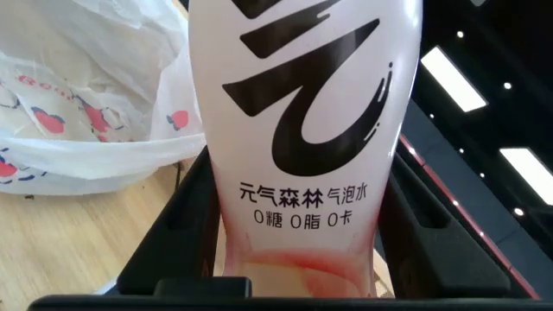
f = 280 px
I want to know how far the spot at (290, 150) is from the camera. Reply in plain English. Answer: It's 0.072m away.
Which of the spot at (194, 243) and the shopping bag @ (78, 95) is at the front, depth-wise? Reply in plain English. Answer: the spot at (194, 243)
Seen from the camera, which is farther off, the spot at (261, 246) or the spot at (92, 190)? Reply in plain English. Answer: The spot at (92, 190) is more distant.
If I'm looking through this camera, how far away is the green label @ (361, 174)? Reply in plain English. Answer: There isn't a green label in this view.
